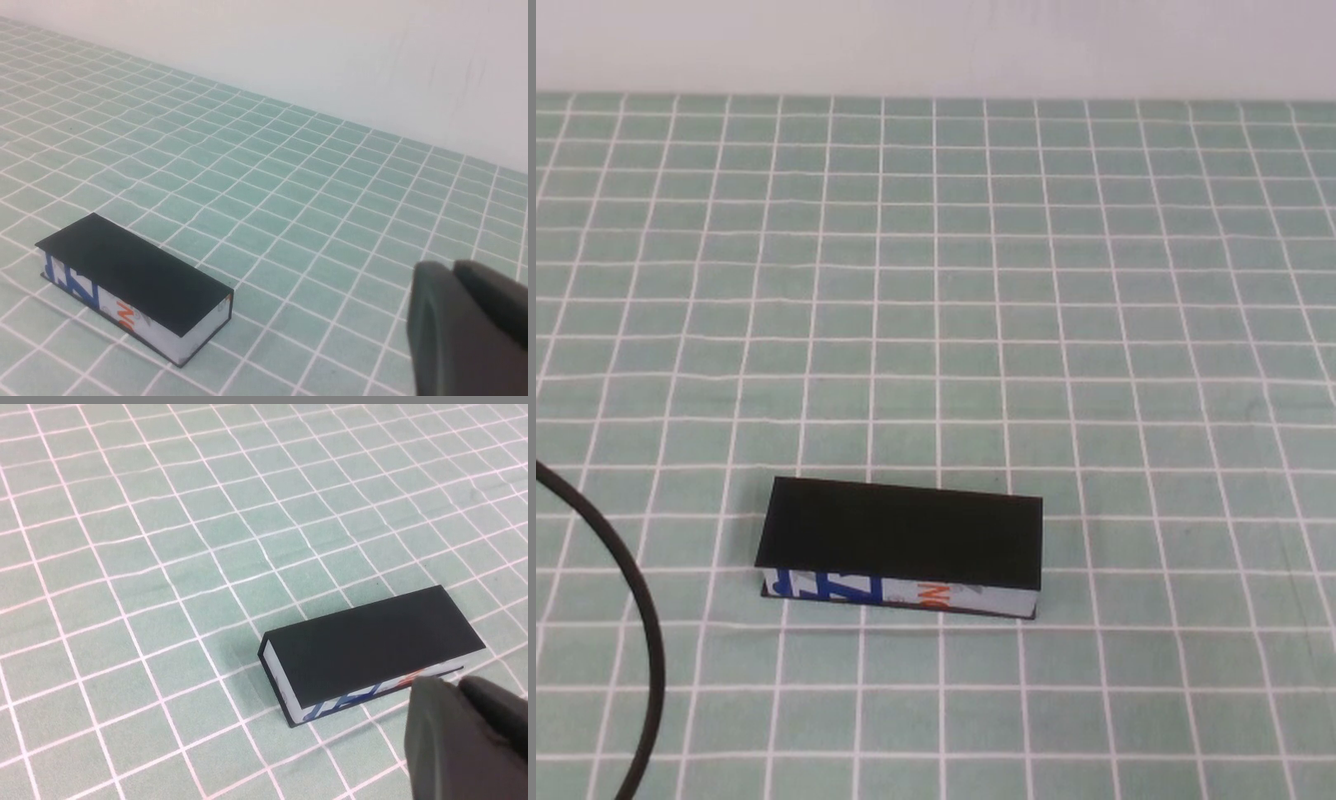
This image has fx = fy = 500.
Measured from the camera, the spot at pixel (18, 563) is 42.0 centimetres away.
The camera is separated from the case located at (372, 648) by 37.2 centimetres.
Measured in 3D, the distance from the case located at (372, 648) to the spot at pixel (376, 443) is 31.3 centimetres.
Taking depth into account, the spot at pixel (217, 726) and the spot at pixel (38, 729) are 12.2 centimetres apart.
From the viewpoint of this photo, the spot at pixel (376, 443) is 58.6 centimetres away.
